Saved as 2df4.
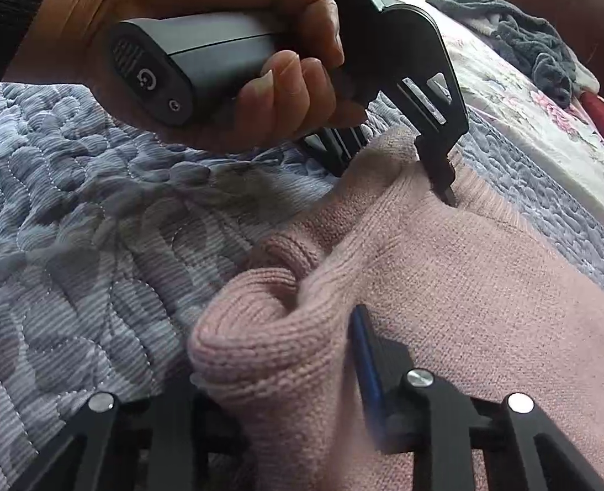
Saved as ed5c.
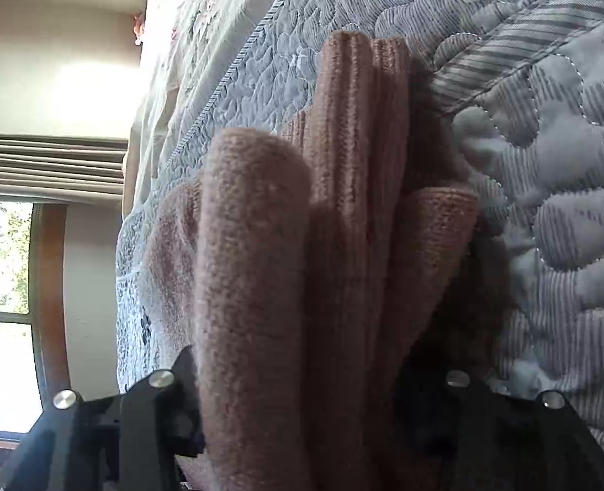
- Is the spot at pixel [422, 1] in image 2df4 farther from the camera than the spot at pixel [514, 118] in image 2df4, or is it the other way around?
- the spot at pixel [422, 1] in image 2df4
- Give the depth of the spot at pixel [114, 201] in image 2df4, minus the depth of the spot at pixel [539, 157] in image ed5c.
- 7 cm
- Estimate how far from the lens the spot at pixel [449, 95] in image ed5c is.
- 9 cm
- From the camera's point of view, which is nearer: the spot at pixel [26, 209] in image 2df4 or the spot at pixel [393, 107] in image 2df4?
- the spot at pixel [26, 209] in image 2df4
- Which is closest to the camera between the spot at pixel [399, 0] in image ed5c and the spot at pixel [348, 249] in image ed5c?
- the spot at pixel [348, 249] in image ed5c
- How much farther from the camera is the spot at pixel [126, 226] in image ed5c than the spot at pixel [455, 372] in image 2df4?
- 74 cm
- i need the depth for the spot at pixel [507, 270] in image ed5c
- 7 cm
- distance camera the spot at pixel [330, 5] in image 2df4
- 10 cm
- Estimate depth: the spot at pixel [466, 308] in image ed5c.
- 9 cm
